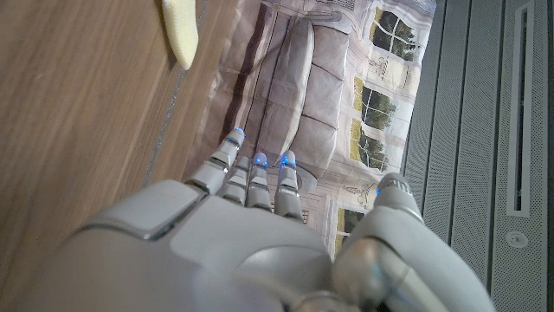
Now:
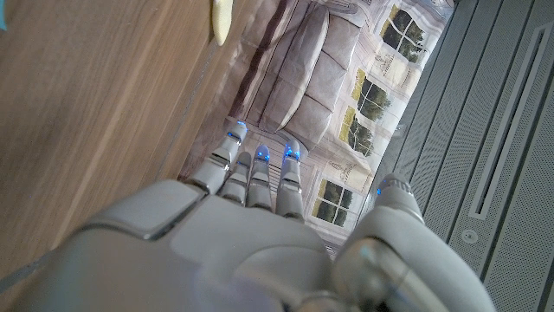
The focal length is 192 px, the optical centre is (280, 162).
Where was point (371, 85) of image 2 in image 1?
[371, 92]
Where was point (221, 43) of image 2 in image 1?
[187, 67]
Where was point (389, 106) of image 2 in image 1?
[395, 110]
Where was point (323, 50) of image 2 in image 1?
[313, 63]
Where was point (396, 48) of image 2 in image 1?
[388, 49]
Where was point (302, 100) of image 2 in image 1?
[300, 123]
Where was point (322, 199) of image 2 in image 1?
[343, 234]
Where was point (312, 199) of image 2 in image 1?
[332, 237]
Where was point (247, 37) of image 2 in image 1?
[225, 64]
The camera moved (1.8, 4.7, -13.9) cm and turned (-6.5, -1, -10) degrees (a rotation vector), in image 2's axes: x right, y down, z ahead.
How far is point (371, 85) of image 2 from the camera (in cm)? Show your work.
Match in image 1: (371, 92)
Lens distortion: small, but non-square pixels can throw off triangulation
Estimated depth ≈ 93.8 cm
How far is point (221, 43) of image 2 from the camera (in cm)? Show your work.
Match in image 1: (187, 67)
Lens distortion: small, but non-square pixels can throw off triangulation
Estimated depth ≈ 43.4 cm
